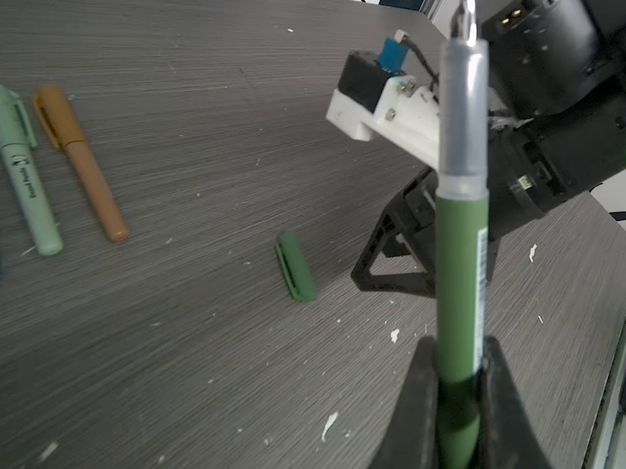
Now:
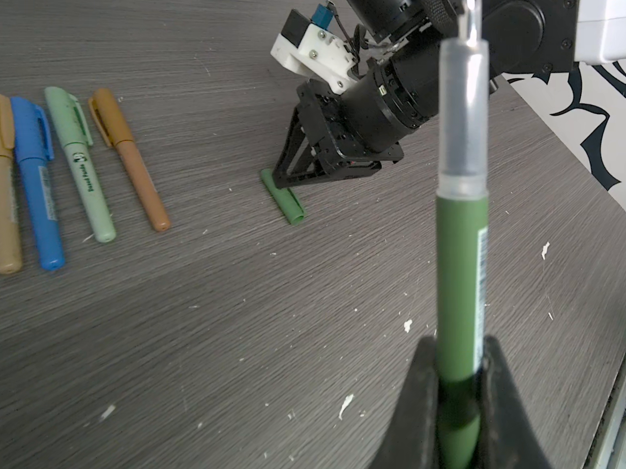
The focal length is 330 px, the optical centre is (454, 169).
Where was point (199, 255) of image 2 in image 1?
[162, 267]
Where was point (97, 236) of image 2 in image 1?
[39, 249]
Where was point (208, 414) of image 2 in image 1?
[171, 445]
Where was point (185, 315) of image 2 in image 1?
[144, 334]
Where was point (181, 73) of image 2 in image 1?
[143, 70]
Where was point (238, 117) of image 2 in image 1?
[207, 118]
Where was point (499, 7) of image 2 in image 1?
moved
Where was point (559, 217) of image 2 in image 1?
[545, 219]
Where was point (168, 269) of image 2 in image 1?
[126, 283]
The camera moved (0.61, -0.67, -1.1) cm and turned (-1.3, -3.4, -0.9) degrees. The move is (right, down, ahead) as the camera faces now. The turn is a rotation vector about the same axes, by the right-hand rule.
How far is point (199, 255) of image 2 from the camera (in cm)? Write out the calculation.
In image 1: (162, 267)
Lens distortion: small
Without the rotation = (162, 267) rotated by (1.3, 3.4, 0.9) degrees = (195, 250)
Shift in y = 250 - 255 = -5 px, too small to triangulate
Depth ≈ 25.5 cm
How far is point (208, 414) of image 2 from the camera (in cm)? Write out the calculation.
In image 1: (171, 445)
Lens distortion: small, but non-square pixels can throw off triangulation
Depth ≈ 20.7 cm
